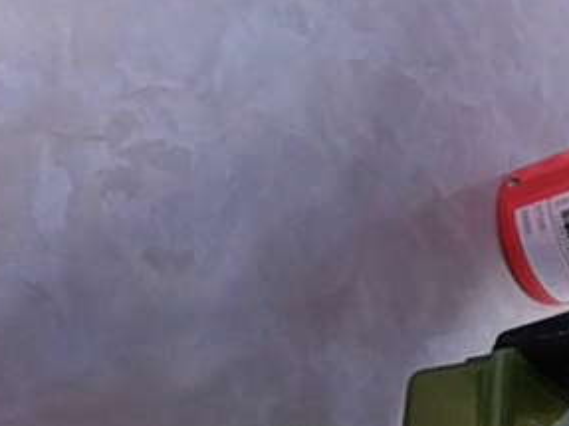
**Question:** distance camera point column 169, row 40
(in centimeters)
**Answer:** 15.7 centimeters

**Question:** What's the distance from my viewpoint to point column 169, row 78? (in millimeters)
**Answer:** 154 millimeters

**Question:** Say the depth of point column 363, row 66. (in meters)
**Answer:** 0.205 meters

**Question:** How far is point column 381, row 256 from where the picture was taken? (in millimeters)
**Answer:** 185 millimeters

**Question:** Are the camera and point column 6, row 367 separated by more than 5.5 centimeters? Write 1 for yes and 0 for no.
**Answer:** 1

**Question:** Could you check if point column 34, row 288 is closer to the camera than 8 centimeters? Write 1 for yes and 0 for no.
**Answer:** 0

